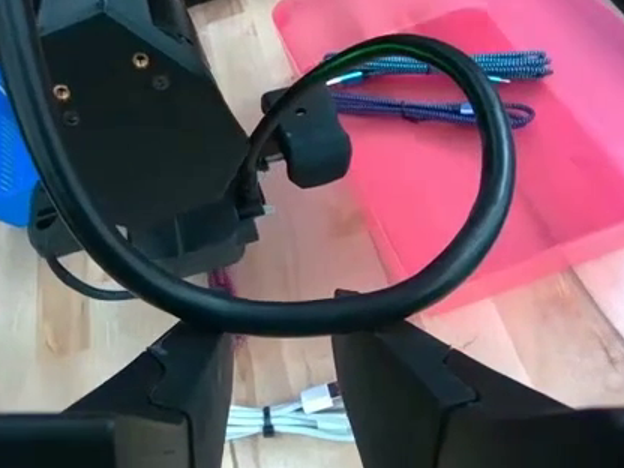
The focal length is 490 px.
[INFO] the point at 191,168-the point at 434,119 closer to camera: The point at 191,168.
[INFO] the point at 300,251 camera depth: 34.0 centimeters.
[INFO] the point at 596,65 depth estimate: 34.1 centimeters.
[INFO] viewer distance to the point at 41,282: 35.1 centimeters.
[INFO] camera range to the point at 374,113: 38.3 centimeters.
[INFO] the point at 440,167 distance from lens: 35.8 centimeters.
